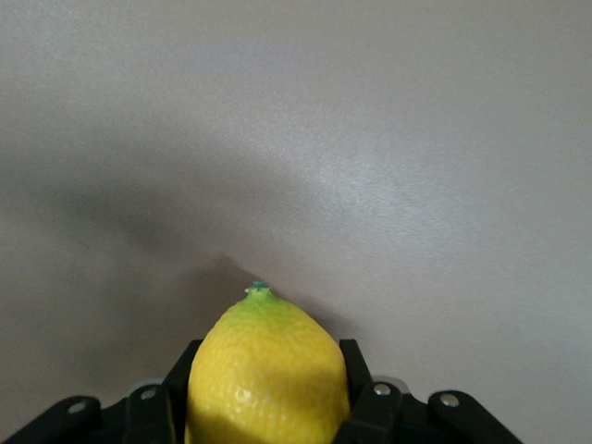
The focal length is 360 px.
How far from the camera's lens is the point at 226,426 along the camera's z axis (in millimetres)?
112

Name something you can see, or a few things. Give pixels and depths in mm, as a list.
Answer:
- lemon (263,379): 117 mm

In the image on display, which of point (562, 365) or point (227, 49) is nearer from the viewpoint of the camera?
point (227, 49)

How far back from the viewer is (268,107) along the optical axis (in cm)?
15.9

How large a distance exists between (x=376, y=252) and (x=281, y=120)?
0.247 feet

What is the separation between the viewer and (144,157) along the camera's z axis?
0.157 meters

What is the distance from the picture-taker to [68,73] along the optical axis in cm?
15.1

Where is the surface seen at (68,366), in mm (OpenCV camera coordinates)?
(-106, 66, 164)

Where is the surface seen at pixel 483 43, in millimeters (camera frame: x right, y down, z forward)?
(85, -83, 163)

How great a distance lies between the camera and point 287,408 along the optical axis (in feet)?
0.370

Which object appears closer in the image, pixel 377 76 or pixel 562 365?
pixel 377 76

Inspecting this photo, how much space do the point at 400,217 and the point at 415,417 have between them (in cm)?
8.8

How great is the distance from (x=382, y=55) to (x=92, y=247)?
156 millimetres

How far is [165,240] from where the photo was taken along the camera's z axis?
161 mm

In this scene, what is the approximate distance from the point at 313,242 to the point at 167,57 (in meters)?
0.103

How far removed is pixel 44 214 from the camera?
0.512 feet

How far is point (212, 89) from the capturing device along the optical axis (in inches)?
6.14
